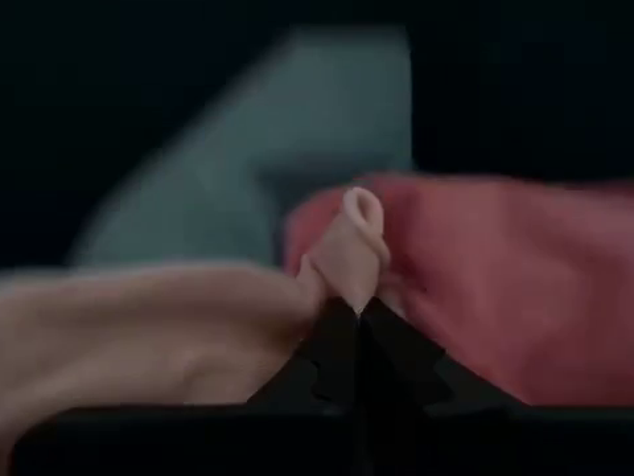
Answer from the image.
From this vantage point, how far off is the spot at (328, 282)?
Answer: 4.2 inches
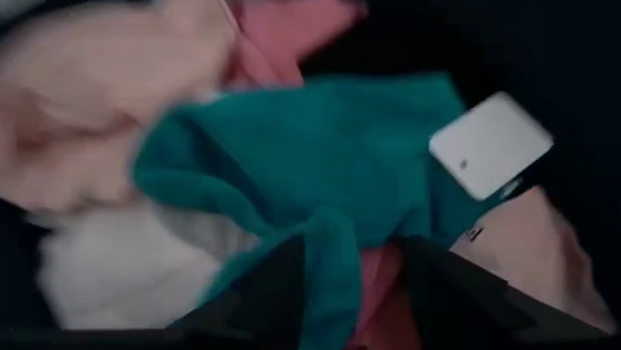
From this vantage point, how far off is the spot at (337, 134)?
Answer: 6.2 inches
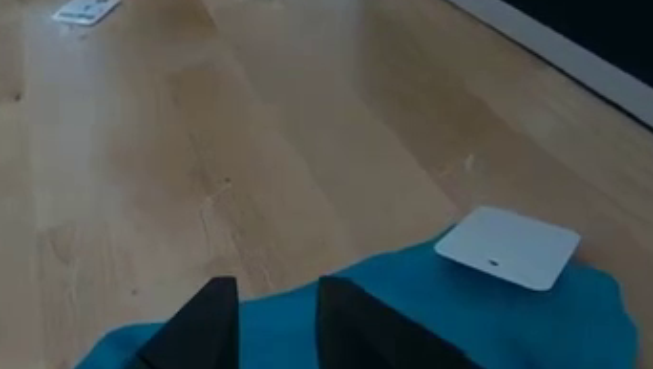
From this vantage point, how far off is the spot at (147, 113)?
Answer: 13.5 inches
